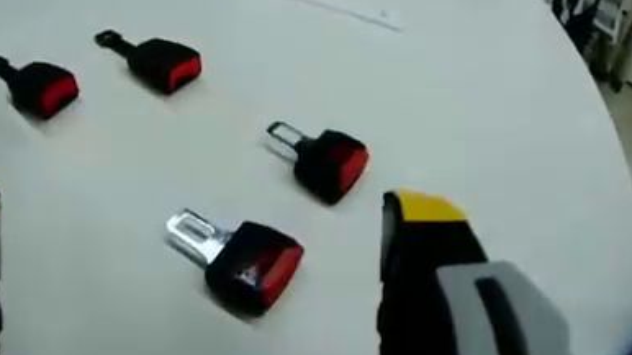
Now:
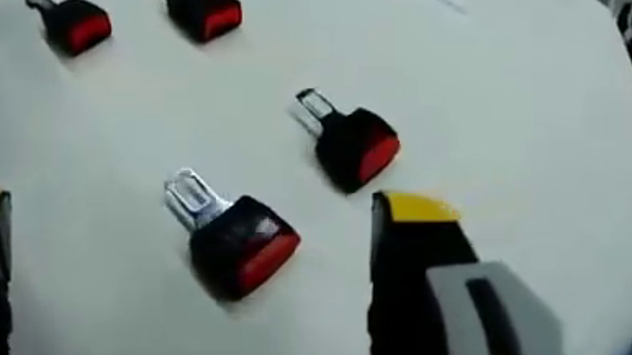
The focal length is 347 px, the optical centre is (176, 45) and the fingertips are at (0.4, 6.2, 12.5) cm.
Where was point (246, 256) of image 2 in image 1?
[261, 274]
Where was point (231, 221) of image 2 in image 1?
[240, 245]
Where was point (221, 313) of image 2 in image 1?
[246, 330]
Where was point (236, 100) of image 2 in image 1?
[210, 142]
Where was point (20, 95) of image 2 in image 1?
out of view
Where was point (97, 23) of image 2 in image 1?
[64, 85]
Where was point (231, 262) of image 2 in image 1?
[249, 282]
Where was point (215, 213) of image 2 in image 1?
[222, 242]
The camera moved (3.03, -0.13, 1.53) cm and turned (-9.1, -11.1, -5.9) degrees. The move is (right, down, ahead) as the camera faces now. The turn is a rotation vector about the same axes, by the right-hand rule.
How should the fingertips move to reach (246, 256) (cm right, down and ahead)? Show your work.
Same point in image 1: (261, 274)
Lens distortion: large, but it mostly cancels out here
Without the rotation = (261, 274) rotated by (9.1, 11.1, 5.9) degrees = (304, 223)
Shift in x = 304 − 246 = 58 px
Pixels from centre = 304 − 176 = 128 px
Depth = (focal length × move right − pixels from centre × move ahead) ÷ shift = (347 × 3.03 − 128 × 1.53) ÷ 58 = (1051.41 − 195.84) ÷ 58 = 855.57 ÷ 58 = 14.8 cm
Right of the camera ≈ 3.5 cm
Down from the camera ≈ 10.6 cm
Offset = (right, down, depth) − fingertips = (3.5, 10.6, 14.8) − (0.4, 6.2, 12.5) = (3.1, 4.4, 2.3) cm
If I closed now, would that point be between the fingertips? no
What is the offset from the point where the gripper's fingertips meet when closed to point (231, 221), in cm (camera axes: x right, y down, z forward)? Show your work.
Same point in image 1: (240, 245)
Lens distortion: large, but it mostly cancels out here
Without the rotation = (240, 245) rotated by (9.1, 11.1, 5.9) degrees = (287, 193)
Shift in x = 287 − 231 = 56 px
Pixels from centre = 287 − 176 = 111 px
Depth = (focal length × move right − pixels from centre × move ahead) ÷ shift = (347 × 3.03 − 111 × 1.53) ÷ 56 = (1051.41 − 169.83) ÷ 56 = 881.58 ÷ 56 = 15.7 cm
Right of the camera ≈ 2.8 cm
Down from the camera ≈ 8.9 cm
Offset = (right, down, depth) − fingertips = (2.8, 8.9, 15.7) − (0.4, 6.2, 12.5) = (2.4, 2.7, 3.2) cm
If I closed now, would that point be between the fingertips? no
